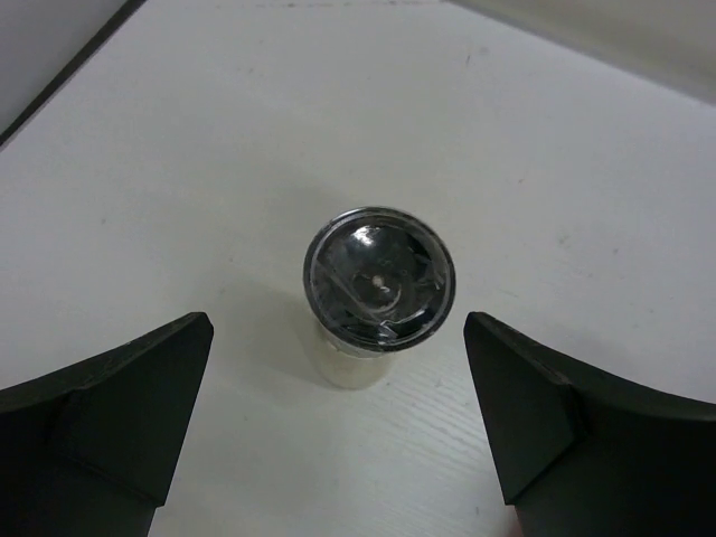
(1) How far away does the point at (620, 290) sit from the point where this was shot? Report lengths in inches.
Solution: 13.0 inches
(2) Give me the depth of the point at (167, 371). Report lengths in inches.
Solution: 4.6 inches
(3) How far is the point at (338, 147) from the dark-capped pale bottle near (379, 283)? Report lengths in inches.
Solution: 8.3 inches
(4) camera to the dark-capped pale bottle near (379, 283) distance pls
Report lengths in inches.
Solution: 6.9 inches
